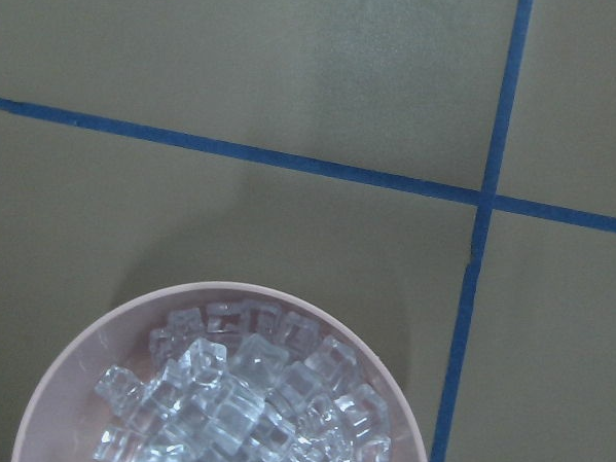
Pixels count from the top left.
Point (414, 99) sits 33 cm from the camera.
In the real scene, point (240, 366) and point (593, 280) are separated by 24 cm, point to point.
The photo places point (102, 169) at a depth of 33 cm.
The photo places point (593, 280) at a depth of 32 cm.
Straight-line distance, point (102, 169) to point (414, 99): 22 cm.
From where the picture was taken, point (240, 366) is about 27 cm away.
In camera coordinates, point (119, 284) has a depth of 33 cm.
